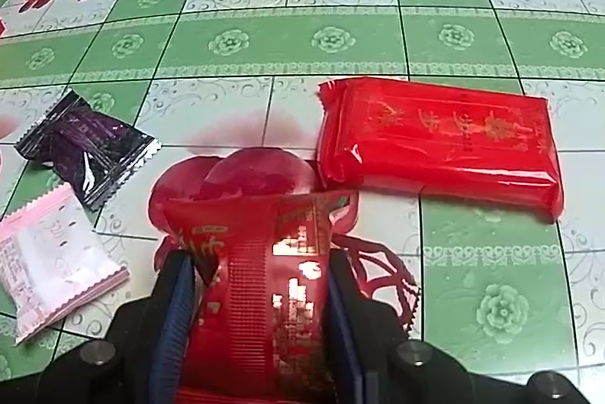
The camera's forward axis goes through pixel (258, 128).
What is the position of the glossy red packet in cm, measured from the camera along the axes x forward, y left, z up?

[10.0, -0.2, -3.4]

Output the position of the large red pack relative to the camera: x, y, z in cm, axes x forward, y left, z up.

[17.4, -7.4, 0.0]

